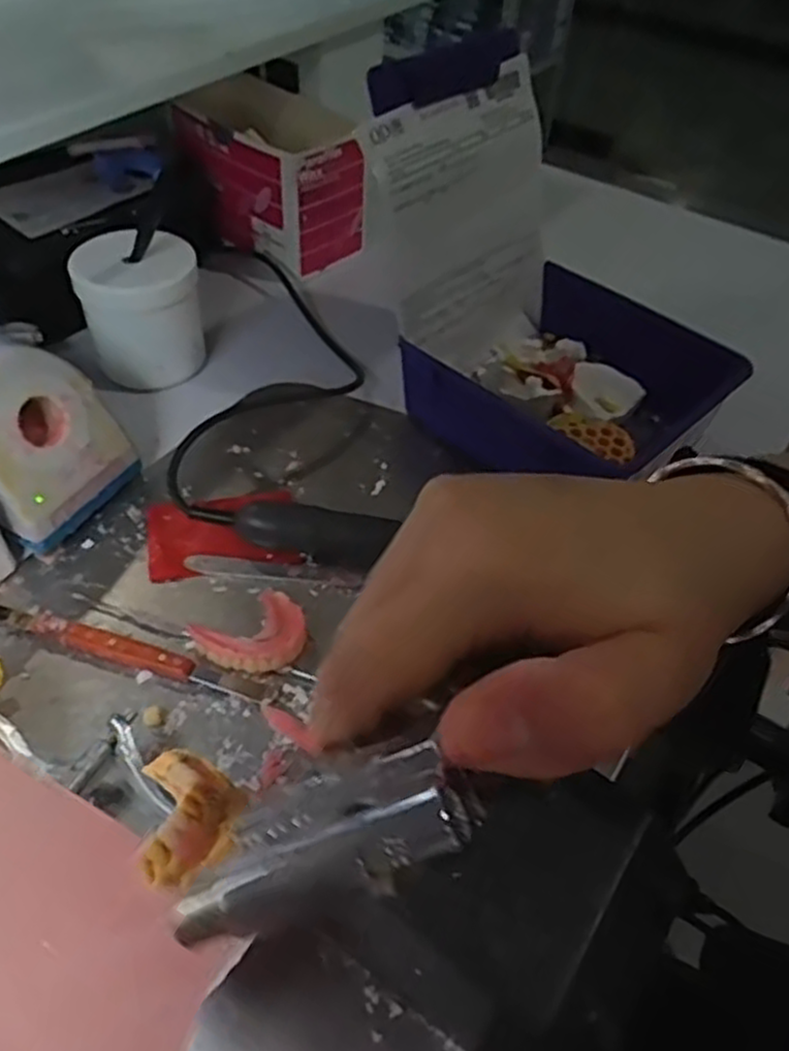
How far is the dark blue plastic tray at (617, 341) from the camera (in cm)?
50.1
